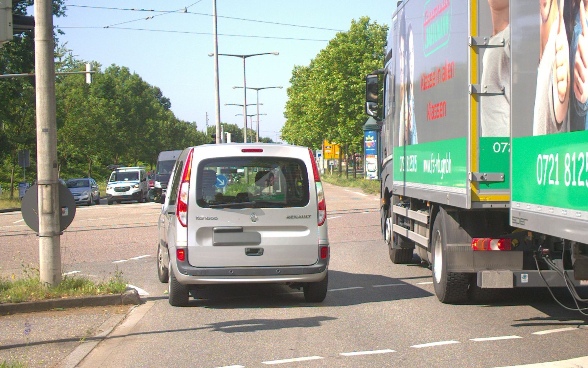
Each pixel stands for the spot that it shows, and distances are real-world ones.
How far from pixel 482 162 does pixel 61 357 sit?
12.9 feet

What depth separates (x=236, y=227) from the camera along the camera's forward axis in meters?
11.7

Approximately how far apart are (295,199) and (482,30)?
3.39m

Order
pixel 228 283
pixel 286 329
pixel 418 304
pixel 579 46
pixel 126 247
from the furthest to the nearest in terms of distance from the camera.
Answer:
pixel 126 247 → pixel 418 304 → pixel 228 283 → pixel 286 329 → pixel 579 46

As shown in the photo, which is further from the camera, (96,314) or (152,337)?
(96,314)

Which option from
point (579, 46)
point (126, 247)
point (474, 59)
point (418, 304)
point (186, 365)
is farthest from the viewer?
point (126, 247)

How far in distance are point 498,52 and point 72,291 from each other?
17.6 feet

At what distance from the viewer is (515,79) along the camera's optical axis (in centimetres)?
1004

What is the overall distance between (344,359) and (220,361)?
100cm

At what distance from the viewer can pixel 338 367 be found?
8.61 meters

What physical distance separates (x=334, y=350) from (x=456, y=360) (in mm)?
1024

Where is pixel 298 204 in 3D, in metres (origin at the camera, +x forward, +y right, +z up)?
(11.84, 0.05, -0.22)

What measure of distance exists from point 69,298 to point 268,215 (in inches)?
95.9

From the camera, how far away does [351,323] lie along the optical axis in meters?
11.0

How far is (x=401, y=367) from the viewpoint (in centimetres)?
864

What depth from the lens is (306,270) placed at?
11756 mm

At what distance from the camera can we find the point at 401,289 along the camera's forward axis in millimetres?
13906

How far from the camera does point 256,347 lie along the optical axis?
950cm

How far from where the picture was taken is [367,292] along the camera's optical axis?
13630 millimetres

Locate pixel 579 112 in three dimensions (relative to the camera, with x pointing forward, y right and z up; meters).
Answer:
(6.89, 1.75, 0.43)

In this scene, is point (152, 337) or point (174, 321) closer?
point (152, 337)

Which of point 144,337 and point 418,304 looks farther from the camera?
point 418,304

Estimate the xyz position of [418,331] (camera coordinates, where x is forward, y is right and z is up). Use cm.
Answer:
(1038, 115, -135)
